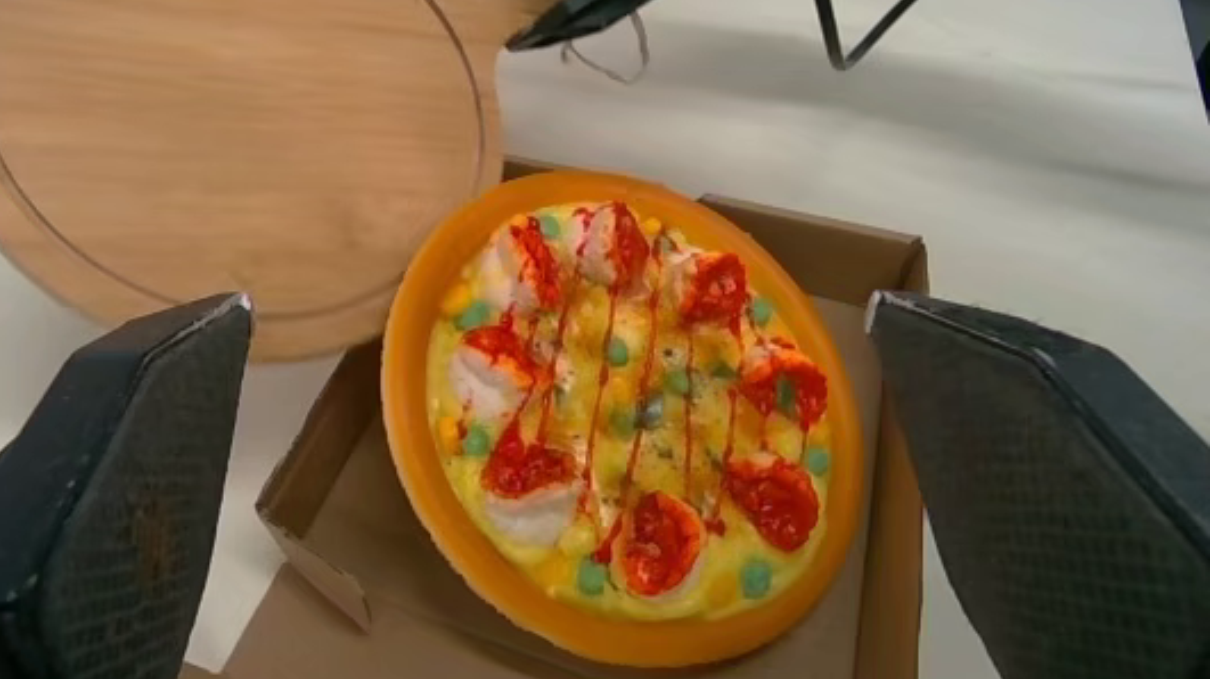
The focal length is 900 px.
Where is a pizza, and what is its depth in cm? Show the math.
Pixel: (630, 411)
Edges: (424, 391), (837, 430)
Apparent size = √((837 − 424)² + (430 − 391)²) = 415 px
Actual size ≈ 14.3 cm
Distance = focal length × actual size ÷ apparent size = 900 × 14.3 ÷ 415 = 31.0 cm
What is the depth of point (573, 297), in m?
0.31
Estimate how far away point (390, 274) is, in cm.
32.0
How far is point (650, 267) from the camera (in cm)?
32.4
